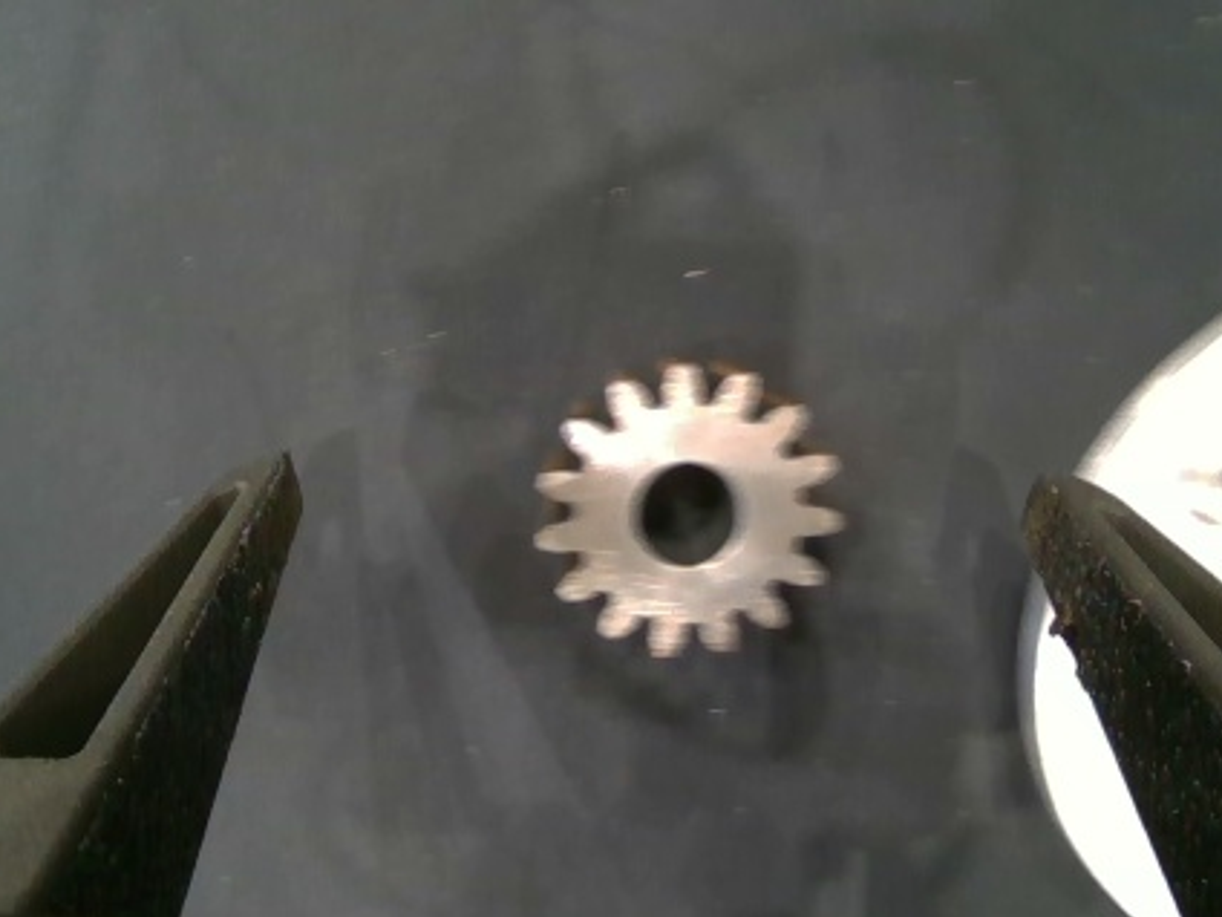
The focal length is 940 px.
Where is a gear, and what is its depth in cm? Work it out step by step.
Location: (690, 433)
Edges: (688, 364), (688, 627)
Size in pixels = 627 - 364 = 263 px
Actual size: about 3.8 cm
Depth = focal length * actual size / size in pixels = 940 * 3.8 / 263 = 13.6 cm
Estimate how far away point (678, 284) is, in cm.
14.9
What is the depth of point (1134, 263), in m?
0.149
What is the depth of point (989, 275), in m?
0.149
